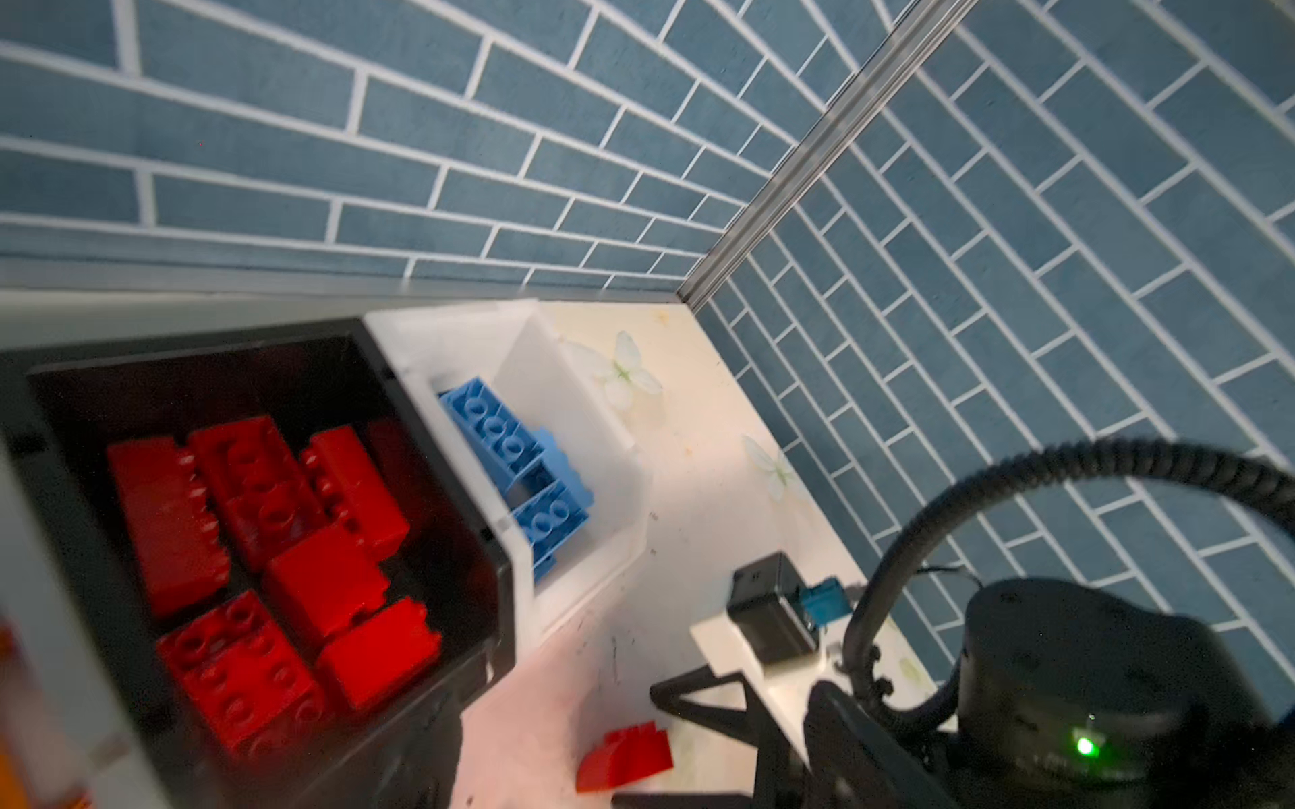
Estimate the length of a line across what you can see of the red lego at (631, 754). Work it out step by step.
Physical size: about 5.3 cm
Opposite edges: (577, 771), (669, 744)
Size in pixels = sqrt((669 - 577)^2 + (771 - 744)^2) = 96 px
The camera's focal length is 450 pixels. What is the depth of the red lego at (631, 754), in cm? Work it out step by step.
Depth = focal length * physical size / size in pixels = 450 * 5.3 / 96 = 24.8 cm
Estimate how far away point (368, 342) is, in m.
0.225
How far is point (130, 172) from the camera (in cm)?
23.4
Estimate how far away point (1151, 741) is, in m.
0.122
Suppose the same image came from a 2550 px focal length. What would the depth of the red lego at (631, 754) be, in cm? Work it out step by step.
Depth = focal length * physical size / size in pixels = 2550 * 5.3 / 96 = 140.8 cm
